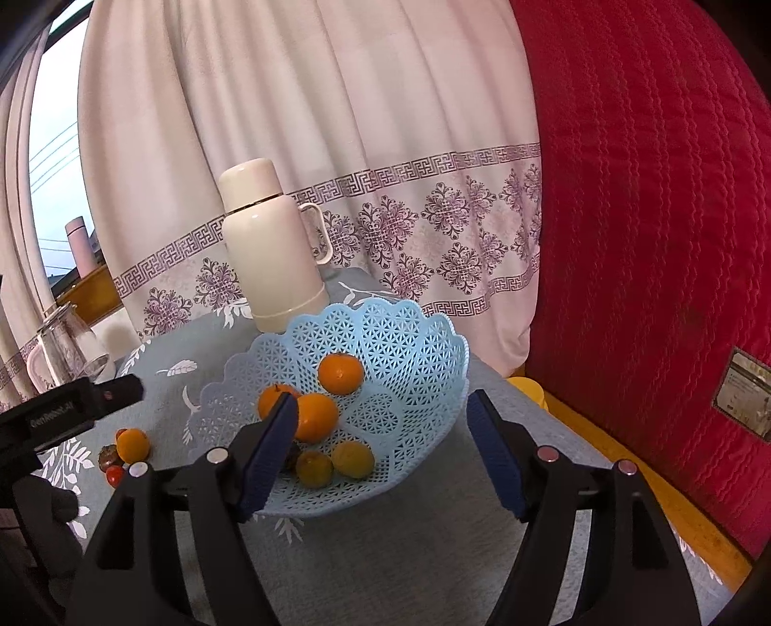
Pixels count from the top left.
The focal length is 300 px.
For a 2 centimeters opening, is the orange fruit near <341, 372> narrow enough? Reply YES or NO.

NO.

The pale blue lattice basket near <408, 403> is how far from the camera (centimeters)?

Roughly 22.7 centimeters.

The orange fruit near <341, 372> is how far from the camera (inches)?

Roughly 9.7 inches.

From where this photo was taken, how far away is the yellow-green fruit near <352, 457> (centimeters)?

Roughly 16.9 centimeters.

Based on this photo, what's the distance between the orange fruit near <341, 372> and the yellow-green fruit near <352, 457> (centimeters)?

Roughly 8.8 centimeters.

